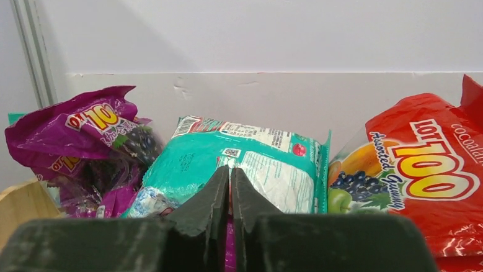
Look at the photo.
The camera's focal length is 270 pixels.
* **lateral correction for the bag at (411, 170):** 10 centimetres to the right.
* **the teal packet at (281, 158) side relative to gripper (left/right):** Right.
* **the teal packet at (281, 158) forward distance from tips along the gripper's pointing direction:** 4 centimetres.
